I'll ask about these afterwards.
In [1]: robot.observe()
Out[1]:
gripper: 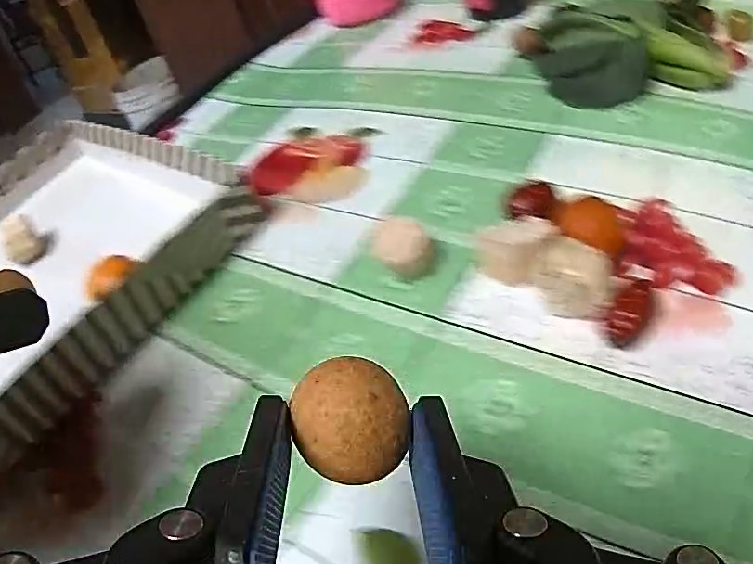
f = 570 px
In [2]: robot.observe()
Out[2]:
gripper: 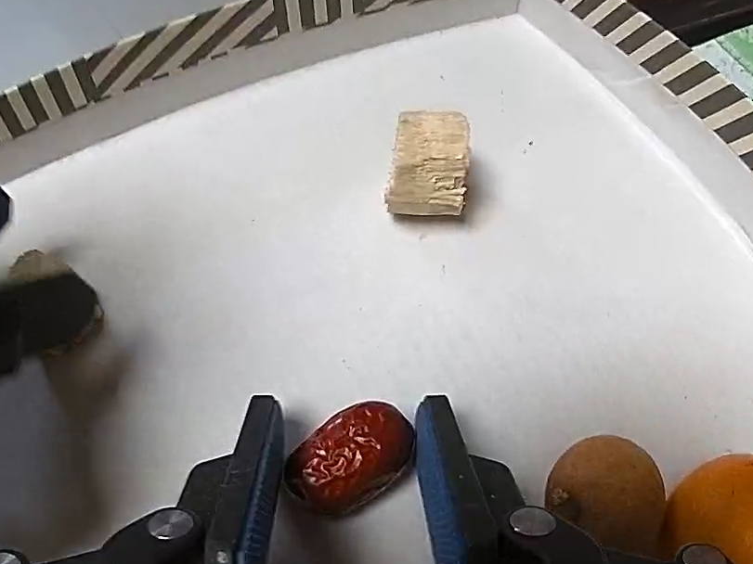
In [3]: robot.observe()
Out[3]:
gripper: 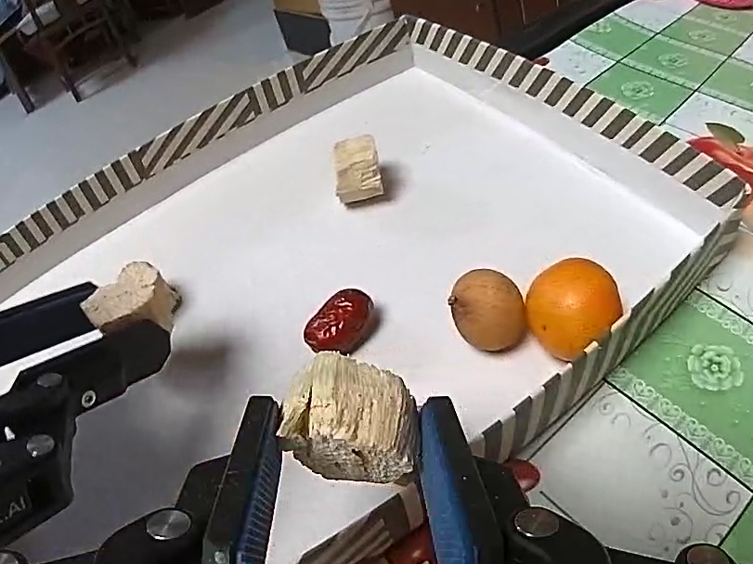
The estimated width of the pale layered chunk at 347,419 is 1.1 inches.
